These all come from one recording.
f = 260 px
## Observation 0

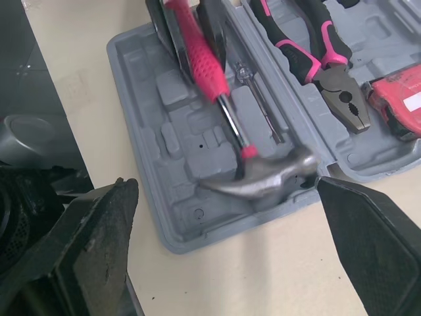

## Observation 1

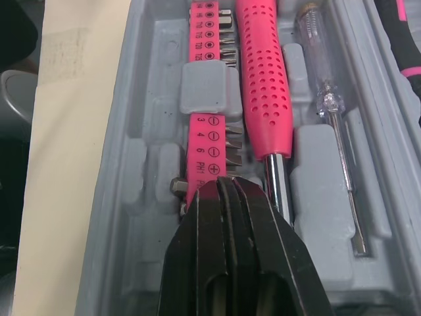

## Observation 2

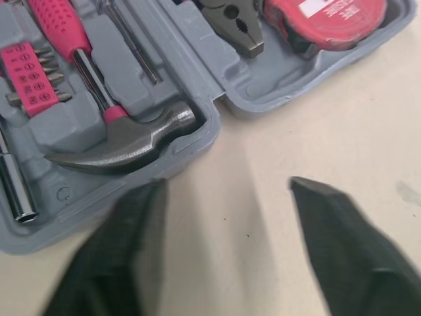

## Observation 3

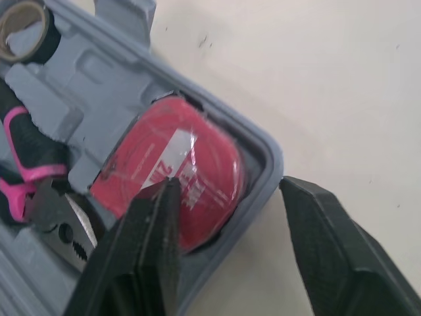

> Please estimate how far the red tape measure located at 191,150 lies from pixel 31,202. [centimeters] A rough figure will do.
9 centimeters
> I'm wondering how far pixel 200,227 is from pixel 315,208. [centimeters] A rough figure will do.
4 centimeters
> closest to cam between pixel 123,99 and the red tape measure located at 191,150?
the red tape measure located at 191,150
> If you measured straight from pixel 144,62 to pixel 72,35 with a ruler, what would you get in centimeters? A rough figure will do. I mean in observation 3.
5 centimeters
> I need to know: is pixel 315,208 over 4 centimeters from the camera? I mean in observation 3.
yes
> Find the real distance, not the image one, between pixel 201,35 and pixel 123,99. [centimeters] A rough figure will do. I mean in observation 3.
6 centimeters
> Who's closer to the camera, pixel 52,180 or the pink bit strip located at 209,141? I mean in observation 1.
the pink bit strip located at 209,141
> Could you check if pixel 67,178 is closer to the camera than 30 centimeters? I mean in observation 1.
yes
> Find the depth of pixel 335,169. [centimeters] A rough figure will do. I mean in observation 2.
15 centimeters
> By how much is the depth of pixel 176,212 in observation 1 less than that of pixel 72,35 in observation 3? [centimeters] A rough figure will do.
3 centimeters
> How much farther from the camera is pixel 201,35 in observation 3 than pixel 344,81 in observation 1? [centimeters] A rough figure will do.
3 centimeters
